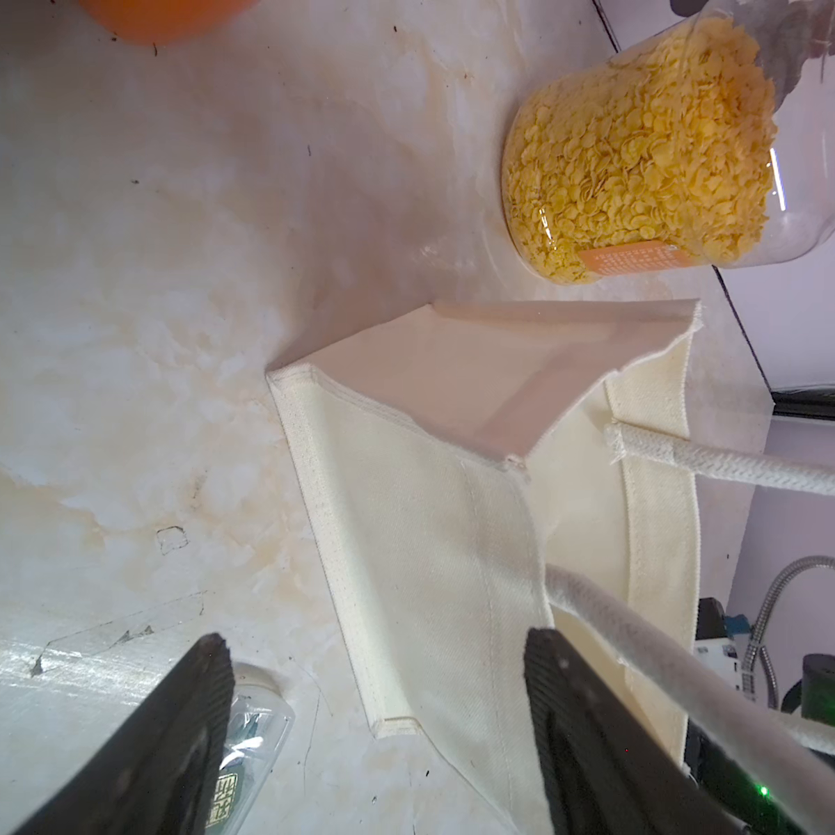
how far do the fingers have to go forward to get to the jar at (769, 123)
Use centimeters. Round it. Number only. 20
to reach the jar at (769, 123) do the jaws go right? Yep.
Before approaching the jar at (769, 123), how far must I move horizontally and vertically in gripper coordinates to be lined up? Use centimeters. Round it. 19 right; 10 up
